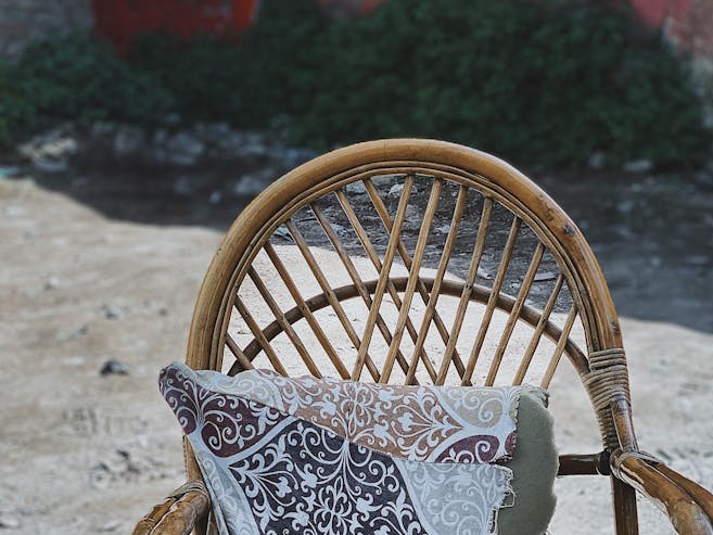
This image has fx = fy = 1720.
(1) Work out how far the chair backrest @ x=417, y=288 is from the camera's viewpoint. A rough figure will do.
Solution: about 2.2 m
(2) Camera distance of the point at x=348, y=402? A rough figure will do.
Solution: about 2.1 m
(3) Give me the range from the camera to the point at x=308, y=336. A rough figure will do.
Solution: about 2.2 m
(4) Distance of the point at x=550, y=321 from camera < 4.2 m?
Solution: yes
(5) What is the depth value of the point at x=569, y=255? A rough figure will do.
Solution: about 2.1 m
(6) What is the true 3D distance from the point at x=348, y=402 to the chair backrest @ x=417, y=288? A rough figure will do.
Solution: about 0.2 m
